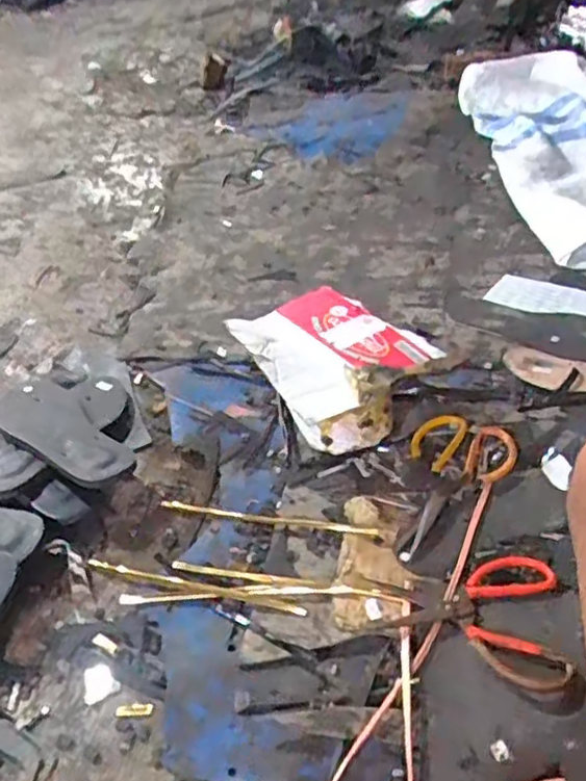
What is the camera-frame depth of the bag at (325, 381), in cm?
92.1
